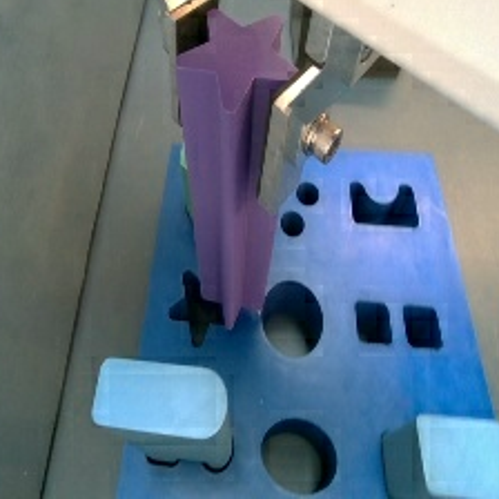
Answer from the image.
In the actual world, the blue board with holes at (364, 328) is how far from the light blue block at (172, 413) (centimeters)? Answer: 18.8 cm.
